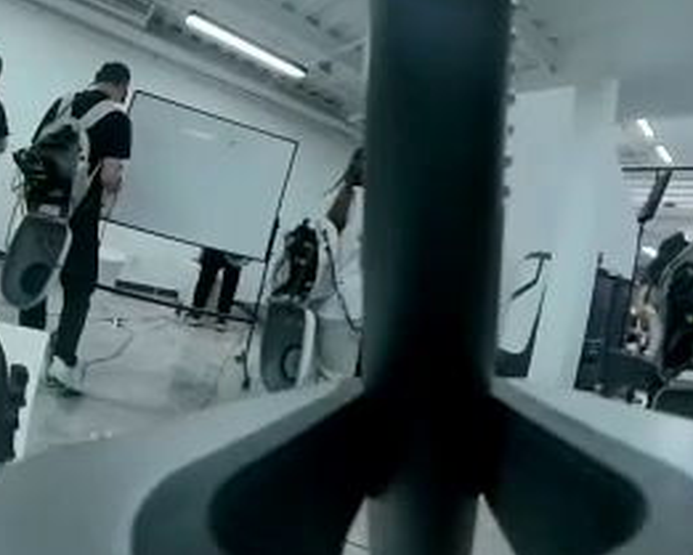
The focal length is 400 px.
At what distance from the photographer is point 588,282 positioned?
2204 mm

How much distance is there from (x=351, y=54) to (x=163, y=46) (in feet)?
6.374

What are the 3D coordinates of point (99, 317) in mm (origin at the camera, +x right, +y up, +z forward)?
(-1946, -374, 3086)

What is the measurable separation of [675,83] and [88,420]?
4276mm

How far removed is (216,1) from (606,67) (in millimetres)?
3016

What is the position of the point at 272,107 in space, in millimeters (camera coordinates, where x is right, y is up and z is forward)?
(-924, 1942, 4418)

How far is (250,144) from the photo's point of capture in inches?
104.32

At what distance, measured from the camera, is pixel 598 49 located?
6.940ft

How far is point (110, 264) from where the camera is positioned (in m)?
3.509

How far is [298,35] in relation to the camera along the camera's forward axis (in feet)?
9.815

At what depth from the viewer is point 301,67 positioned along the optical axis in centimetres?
329.7

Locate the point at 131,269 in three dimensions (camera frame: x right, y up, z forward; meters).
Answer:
(-2.264, 0.016, 4.152)

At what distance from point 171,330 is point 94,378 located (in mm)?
1172

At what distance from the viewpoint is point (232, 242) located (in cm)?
277.8

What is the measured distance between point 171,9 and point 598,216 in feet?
13.118

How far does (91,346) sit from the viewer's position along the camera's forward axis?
2.546 metres

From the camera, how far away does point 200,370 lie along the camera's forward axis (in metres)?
2.761

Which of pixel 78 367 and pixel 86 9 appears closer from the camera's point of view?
pixel 78 367

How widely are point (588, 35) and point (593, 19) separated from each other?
0.189 meters
